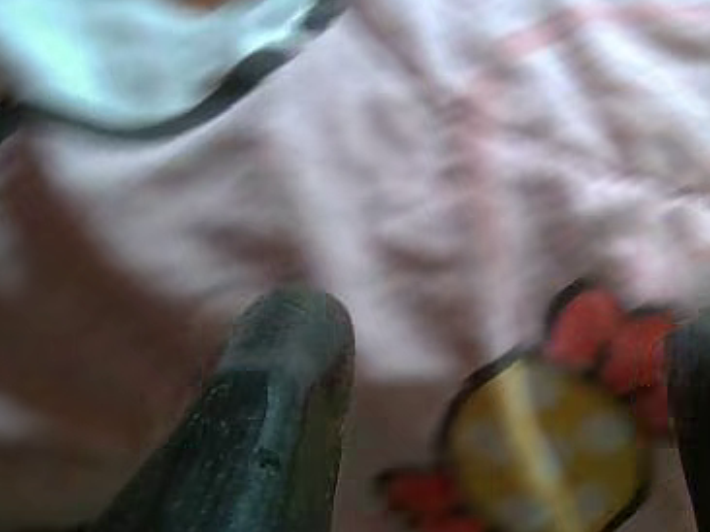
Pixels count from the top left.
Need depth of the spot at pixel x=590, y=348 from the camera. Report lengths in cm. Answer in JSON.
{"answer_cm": 22.3}
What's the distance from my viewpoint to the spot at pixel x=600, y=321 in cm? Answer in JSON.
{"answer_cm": 22.3}
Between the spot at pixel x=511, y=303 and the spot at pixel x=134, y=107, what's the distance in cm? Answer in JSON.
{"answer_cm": 13.2}
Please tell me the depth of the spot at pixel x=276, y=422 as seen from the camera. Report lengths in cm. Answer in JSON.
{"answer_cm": 6.7}
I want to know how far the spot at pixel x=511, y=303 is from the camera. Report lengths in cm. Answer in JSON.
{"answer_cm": 22.6}
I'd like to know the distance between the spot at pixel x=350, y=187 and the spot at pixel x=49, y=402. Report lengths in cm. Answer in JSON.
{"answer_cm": 12.3}
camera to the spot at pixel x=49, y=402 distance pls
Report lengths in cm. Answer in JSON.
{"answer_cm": 26.7}
